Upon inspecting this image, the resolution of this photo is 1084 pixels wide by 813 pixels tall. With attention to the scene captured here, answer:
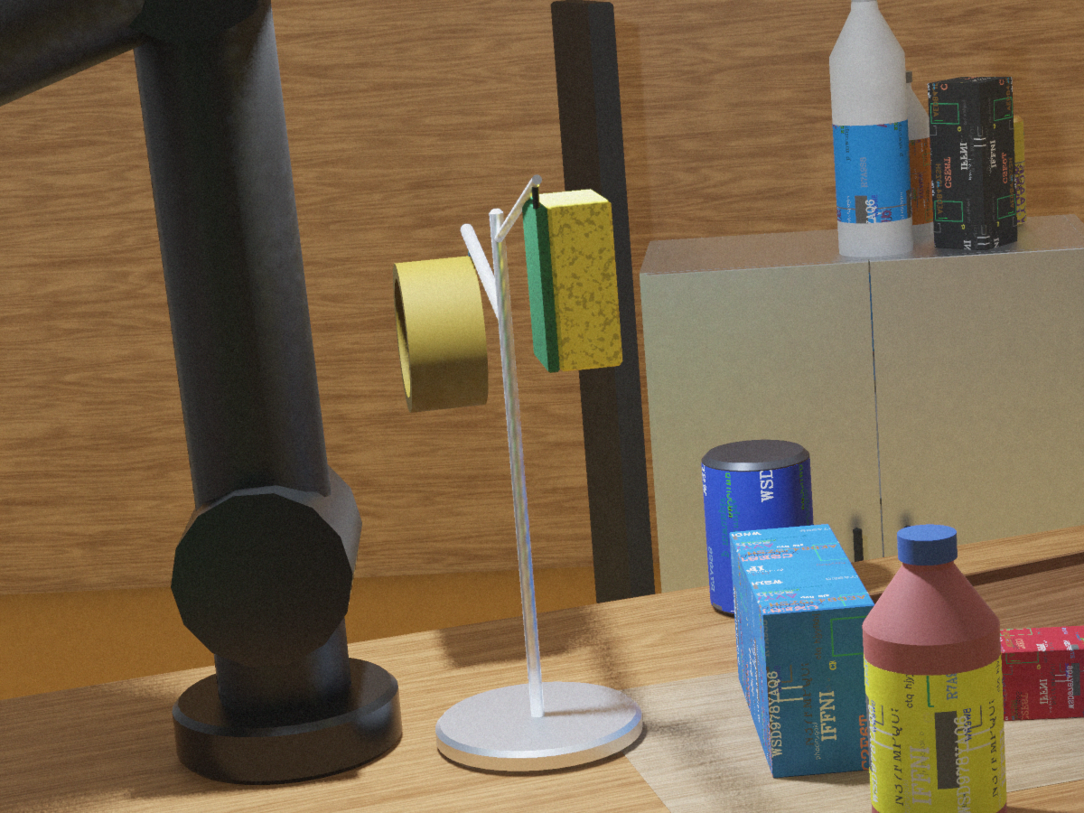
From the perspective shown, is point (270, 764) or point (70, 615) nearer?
point (270, 764)

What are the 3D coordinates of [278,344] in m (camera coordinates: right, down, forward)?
(-0.151, -0.035, 1.331)

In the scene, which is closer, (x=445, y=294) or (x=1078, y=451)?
(x=445, y=294)

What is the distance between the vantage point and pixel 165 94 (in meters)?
1.296

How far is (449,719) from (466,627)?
0.225 m

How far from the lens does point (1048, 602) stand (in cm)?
155.8

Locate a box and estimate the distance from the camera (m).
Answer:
(801, 648), 1.284 m

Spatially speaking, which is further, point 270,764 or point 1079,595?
point 1079,595

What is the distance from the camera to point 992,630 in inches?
46.24

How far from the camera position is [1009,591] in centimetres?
159.0

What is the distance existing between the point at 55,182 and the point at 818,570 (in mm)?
3006

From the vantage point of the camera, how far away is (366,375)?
415.6cm

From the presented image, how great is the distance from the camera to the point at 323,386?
4.168m

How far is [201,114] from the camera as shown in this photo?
1.294 meters

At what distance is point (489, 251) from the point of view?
408.6 centimetres

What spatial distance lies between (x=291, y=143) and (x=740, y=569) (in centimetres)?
279.8

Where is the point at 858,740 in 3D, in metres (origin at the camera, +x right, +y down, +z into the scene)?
(0.176, 0.186, 1.296)

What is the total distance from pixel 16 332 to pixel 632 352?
4.234ft
